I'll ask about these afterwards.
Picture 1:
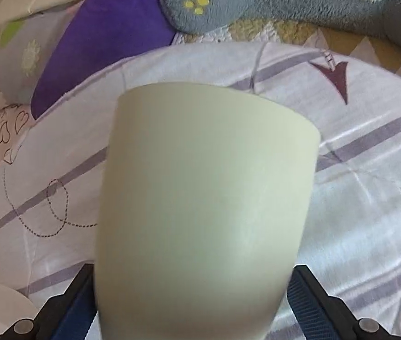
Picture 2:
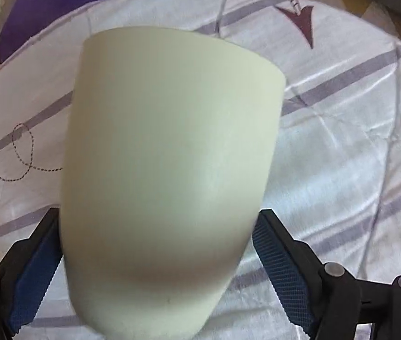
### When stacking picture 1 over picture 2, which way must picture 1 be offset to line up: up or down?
Up.

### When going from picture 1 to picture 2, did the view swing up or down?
Down.

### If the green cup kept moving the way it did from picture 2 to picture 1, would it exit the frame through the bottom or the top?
The bottom.

